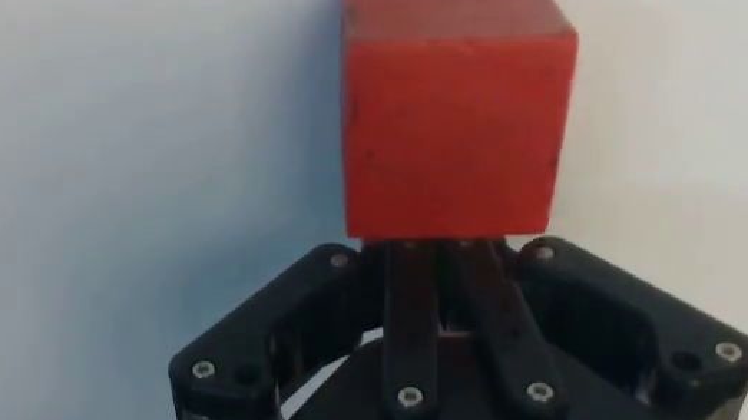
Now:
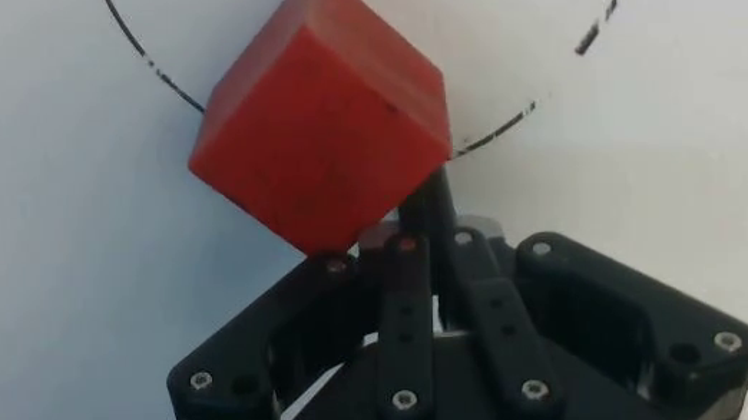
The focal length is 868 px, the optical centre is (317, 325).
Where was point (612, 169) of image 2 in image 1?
out of view
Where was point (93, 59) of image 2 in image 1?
out of view
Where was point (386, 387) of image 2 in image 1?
moved
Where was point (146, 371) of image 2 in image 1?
[38, 171]
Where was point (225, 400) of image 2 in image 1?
moved
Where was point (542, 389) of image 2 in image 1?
moved
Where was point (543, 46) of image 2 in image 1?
out of view
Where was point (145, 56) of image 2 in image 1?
out of view
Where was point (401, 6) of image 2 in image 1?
out of view
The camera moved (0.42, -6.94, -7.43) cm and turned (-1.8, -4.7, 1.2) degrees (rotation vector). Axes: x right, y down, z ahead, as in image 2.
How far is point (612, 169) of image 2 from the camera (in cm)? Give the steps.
Same point in image 1: out of view, so can't triangulate
Depth by eye ≈ 27.1 cm
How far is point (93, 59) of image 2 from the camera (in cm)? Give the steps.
Same point in image 1: out of view, so can't triangulate
Depth by eye ≈ 25.6 cm
